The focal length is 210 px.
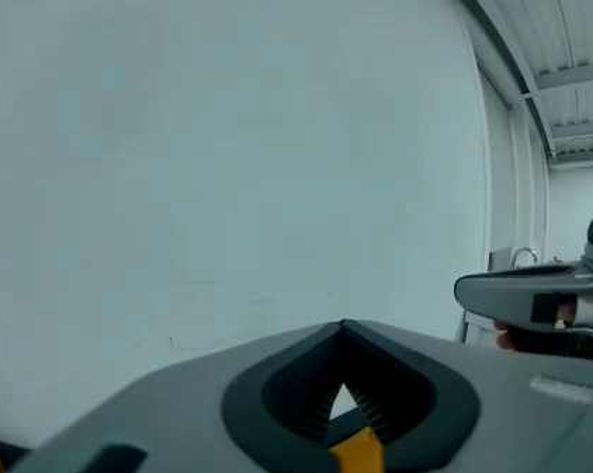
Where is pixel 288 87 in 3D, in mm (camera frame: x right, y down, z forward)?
(-22, -271, 339)

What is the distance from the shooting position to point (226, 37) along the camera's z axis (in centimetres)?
28.3

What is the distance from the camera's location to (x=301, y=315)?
38.8 cm

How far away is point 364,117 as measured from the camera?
40.9cm

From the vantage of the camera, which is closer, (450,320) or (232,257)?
(232,257)

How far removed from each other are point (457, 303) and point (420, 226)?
0.40m

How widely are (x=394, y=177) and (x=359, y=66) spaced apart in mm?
281

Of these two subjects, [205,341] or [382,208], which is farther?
[382,208]

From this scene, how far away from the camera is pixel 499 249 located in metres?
1.25

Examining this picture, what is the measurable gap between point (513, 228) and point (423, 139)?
197.8cm

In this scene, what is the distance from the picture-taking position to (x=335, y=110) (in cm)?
38.0

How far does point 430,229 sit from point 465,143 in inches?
16.73

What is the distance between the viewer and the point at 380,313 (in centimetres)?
46.9

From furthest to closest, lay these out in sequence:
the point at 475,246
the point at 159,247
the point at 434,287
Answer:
the point at 475,246 > the point at 434,287 > the point at 159,247

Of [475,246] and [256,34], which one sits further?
[475,246]

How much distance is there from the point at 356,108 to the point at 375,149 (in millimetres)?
101

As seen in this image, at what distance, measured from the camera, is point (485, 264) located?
729mm

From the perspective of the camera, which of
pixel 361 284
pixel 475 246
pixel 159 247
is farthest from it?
pixel 475 246

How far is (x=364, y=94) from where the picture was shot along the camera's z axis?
1.327ft

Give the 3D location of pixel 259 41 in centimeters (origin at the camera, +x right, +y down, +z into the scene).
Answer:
(-8.2, -35.6, 30.5)

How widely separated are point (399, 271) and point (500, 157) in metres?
1.75

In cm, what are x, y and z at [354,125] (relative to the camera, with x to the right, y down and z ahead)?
(11.8, -23.5, 40.1)

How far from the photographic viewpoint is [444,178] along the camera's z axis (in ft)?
1.79
